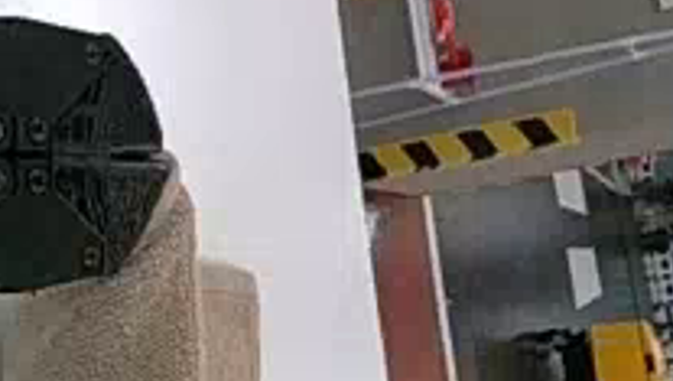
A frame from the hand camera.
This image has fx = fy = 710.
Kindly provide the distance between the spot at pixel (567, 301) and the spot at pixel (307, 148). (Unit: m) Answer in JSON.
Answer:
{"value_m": 5.87}
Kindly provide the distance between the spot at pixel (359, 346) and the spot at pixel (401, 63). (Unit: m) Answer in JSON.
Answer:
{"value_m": 1.85}
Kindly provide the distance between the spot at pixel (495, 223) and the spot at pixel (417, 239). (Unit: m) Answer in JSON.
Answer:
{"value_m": 1.37}
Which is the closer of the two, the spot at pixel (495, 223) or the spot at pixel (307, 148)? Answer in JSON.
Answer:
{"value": "spot at pixel (307, 148)"}
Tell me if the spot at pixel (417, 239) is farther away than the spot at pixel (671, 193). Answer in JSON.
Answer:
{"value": false}
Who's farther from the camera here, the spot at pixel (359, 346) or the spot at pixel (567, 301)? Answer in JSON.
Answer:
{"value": "spot at pixel (567, 301)"}
